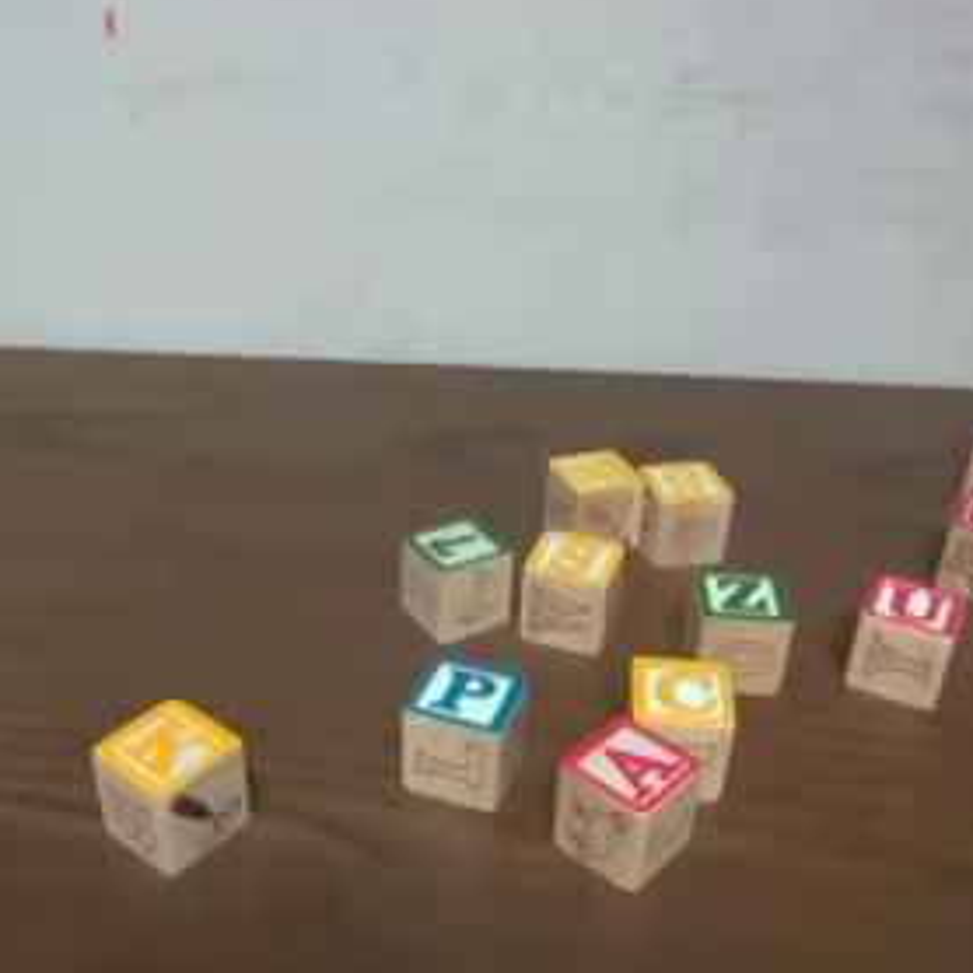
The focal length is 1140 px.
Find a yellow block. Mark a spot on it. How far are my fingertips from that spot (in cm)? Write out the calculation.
Where the fingertips would meet: at (434, 949), depth ≈ 9.5 cm
Yellow block: at (169, 743), depth ≈ 31.5 cm
Ahead = object depth − fingertip depth = 31.5 − 9.5 = 22.0 cm
Right of the fingertips ≈ -7.5 cm
Down from the fingertips ≈ 2.1 cm
Distance = √(ahead² + right² + down²) = √(22.0² + (-7.5)² + 2.1²) = 23.3 cm
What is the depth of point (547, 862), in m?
0.320
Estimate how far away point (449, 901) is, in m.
0.307
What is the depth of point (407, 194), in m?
0.581
